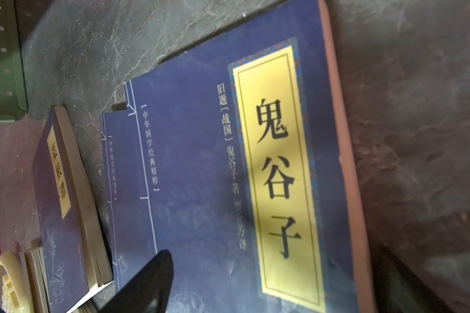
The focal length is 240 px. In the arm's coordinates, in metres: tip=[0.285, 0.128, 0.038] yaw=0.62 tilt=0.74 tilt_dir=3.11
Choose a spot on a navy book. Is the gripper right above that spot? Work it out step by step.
Navy book: at (283, 180)
Spot straight below the gripper: (269, 263)
Error right in the picture ≈ 0.007 m
Error up in the picture ≈ 0.032 m
Picture right, in the arm's axes = (cos(yaw), sin(yaw)) = (cos(0.62), sin(0.62)) = (0.814, 0.581)
Picture up, in the arm's axes = (-sin(yaw), cos(yaw)) = (-0.581, 0.814)
Move = error right × picture right + error up × picture up = 0.007 × (0.814, 0.581) + 0.032 × (-0.581, 0.814) = (-0.013, 0.030) m
Goal = tip + move = (0.285, 0.128) + (-0.013, 0.030) = (0.272, 0.158) m
Length of the move = √((-0.013)² + 0.030²) = 0.033 m
Lined up (within 0.02 m)? 0.033 ≥ 0.02, so no
